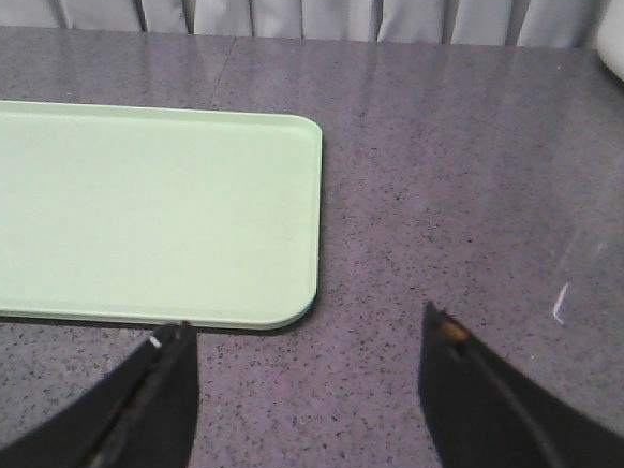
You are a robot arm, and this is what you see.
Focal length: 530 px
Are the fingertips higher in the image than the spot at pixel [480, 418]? Yes
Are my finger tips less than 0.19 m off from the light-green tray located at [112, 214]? No
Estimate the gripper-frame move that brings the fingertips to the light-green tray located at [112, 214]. Left: 0.148 m; down: 0.074 m; forward: 0.286 m
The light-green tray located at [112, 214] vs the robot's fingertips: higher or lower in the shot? Higher
